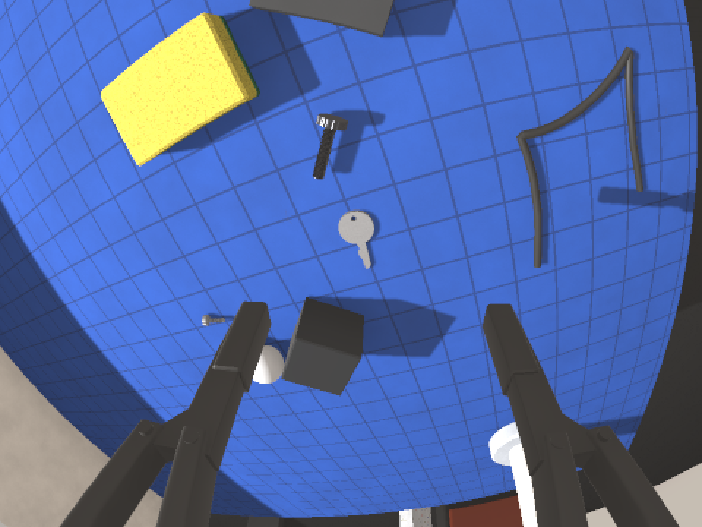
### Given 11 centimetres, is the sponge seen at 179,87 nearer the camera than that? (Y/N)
N

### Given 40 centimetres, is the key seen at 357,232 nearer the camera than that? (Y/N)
Y

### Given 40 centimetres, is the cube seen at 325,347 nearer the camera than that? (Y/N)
Y

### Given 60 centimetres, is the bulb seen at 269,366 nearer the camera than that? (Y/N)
Y

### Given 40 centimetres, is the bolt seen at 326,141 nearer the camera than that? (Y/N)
Y

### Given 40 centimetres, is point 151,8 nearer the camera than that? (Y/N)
Y

